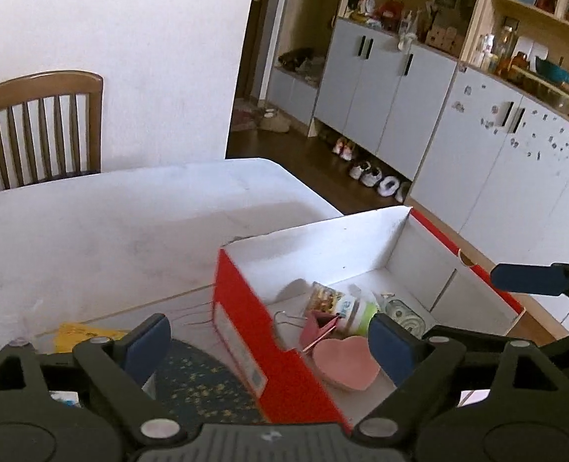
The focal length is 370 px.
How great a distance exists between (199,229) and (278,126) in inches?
94.81

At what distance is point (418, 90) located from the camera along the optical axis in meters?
1.946

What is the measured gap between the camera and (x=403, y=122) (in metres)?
2.089

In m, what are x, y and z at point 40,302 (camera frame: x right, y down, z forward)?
(-0.273, 0.081, 0.348)

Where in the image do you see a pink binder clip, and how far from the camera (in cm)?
(316,327), 35.9 cm

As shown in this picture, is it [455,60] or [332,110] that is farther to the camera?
[332,110]

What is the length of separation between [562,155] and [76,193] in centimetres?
188.1

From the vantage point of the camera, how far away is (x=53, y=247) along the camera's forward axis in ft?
1.367

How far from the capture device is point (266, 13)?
2691mm

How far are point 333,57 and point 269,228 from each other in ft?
7.310

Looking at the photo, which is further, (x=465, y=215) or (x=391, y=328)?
(x=465, y=215)

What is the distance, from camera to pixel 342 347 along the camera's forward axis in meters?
0.373

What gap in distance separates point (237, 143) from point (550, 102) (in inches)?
77.47

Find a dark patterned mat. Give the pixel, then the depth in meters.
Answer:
[204,386], 0.330 meters

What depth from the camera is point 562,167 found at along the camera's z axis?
1.388 metres

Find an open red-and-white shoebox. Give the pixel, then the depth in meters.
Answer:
(254, 346), 0.309 meters

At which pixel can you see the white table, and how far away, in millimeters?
[50, 227], 442 millimeters

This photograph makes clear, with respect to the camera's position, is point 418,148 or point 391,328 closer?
point 391,328

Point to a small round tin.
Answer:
(406, 319)

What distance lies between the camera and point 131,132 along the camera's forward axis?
1.196m

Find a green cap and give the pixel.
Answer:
(365, 320)

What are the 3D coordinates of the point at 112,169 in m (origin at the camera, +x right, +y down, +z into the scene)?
(-0.618, -0.223, 1.224)

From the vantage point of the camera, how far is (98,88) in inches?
38.59
